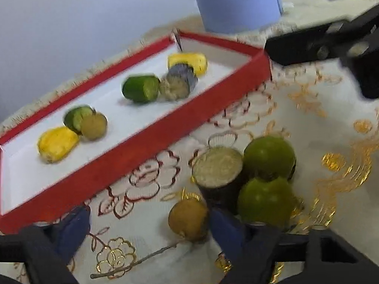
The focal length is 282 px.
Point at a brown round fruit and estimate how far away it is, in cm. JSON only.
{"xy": [188, 219], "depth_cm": 16.2}
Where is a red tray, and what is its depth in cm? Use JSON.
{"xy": [137, 152], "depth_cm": 23.7}
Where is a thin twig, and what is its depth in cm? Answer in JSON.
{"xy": [135, 263], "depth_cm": 17.1}
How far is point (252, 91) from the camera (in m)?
0.273
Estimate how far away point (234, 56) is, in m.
0.320
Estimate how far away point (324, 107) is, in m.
0.216
